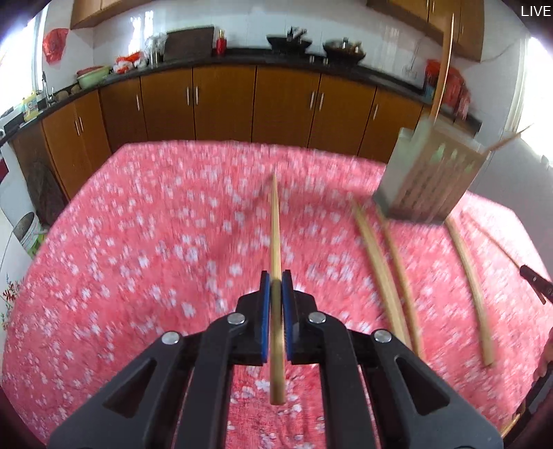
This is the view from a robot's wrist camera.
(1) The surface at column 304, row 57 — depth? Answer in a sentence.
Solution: It's 1097 mm away.
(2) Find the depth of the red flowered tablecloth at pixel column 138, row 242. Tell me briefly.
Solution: Roughly 186 mm from the viewpoint.
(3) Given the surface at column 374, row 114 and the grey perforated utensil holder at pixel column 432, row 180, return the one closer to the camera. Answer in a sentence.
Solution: The grey perforated utensil holder at pixel column 432, row 180 sits closer.
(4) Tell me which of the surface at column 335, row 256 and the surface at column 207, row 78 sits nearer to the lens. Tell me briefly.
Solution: the surface at column 335, row 256
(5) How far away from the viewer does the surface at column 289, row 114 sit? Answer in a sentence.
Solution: It's roughly 1191 mm from the lens.
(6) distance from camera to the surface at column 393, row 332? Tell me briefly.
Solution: About 148 mm from the camera.
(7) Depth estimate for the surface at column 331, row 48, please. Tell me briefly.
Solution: Depth: 1034 mm.
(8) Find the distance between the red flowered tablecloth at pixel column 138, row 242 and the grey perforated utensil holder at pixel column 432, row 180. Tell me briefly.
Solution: Just about 343 mm.
